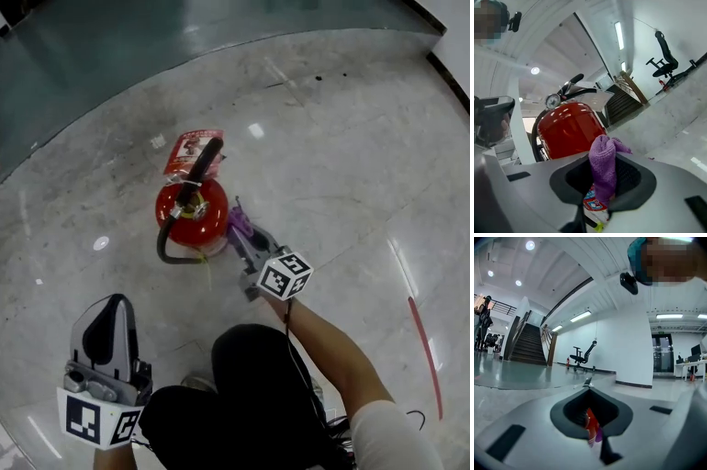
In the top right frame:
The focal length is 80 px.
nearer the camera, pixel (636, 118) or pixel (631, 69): Pixel (636, 118).
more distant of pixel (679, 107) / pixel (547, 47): Pixel (547, 47).
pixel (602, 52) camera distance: 2.33m.
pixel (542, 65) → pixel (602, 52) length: 4.37m.
